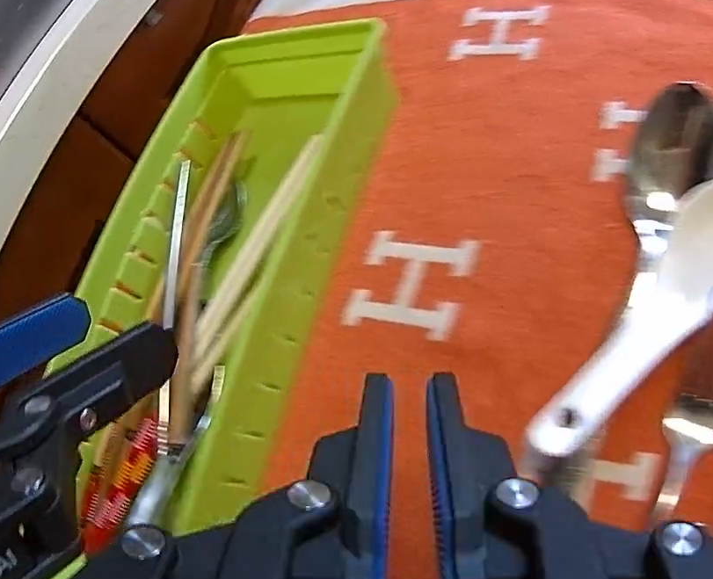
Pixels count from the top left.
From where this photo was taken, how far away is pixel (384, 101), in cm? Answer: roughly 25.3 cm
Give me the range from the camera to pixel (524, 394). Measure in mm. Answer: roughly 186 mm
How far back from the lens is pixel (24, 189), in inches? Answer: roughly 11.3 in
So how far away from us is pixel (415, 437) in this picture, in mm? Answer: roughly 196 mm
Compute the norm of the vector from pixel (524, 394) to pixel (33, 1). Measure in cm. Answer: roughly 39.9 cm
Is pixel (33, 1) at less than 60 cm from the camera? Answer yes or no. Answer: yes
